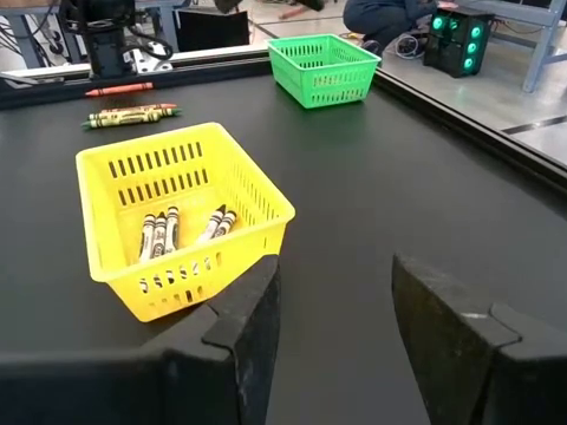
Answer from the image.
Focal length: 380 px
Depth of point x=480, y=158 from the viewer? Answer in a sentence. The range from the camera to point x=480, y=158 is 15.3 inches.
For this photo, is point x=121, y=51 or the yellow basket located at x=177, y=213 closer to the camera? Answer in a sentence. From the camera's viewpoint, the closer of point x=121, y=51 and the yellow basket located at x=177, y=213 is the yellow basket located at x=177, y=213.
between point x=40, y=196 and point x=108, y=342 which is further from camera
Answer in a sentence. Comparing point x=40, y=196 with point x=108, y=342, the object at greater depth is point x=40, y=196.
Point x=177, y=218 is how far from the camera? Answer in a sentence. The distance from the camera to point x=177, y=218 is 12.3 inches.
How far do you reckon point x=480, y=158 is from the yellow basket located at x=177, y=213? Answer in a sentence. Taking depth into account, point x=480, y=158 and the yellow basket located at x=177, y=213 are 12.0 inches apart.
Point x=416, y=337 and point x=36, y=162: which one is nearer to the camera? Answer in a sentence. Comparing point x=416, y=337 with point x=36, y=162, the nearer to the camera is point x=416, y=337.
Kindly provide the distance between point x=40, y=196 and point x=108, y=342. Answer in a sentence. From point x=40, y=196 to point x=108, y=342 it is 7.8 inches.
How far is point x=36, y=162 to point x=416, y=337? Answer in a sentence. The distance separating point x=36, y=162 and point x=416, y=337 is roughly 17.5 inches.
